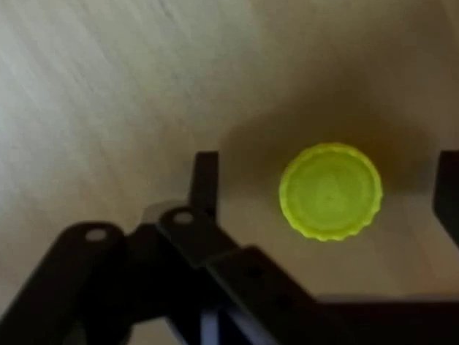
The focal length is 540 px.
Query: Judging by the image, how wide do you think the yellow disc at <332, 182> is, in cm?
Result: 3.1
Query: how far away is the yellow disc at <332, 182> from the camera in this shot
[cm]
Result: 16.3
